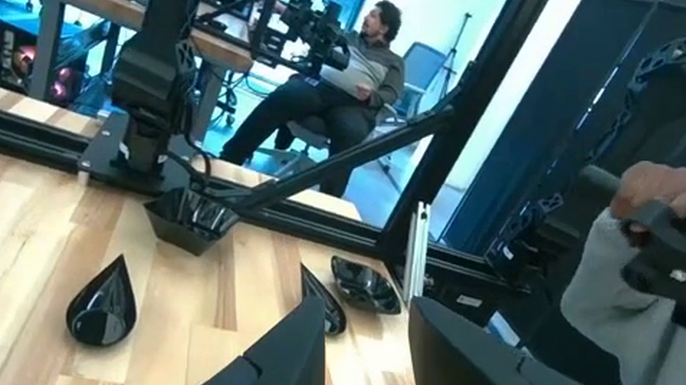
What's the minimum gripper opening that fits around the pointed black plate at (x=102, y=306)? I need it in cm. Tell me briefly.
roughly 6.1 centimeters
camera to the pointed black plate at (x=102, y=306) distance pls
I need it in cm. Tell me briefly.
About 36.7 centimeters.
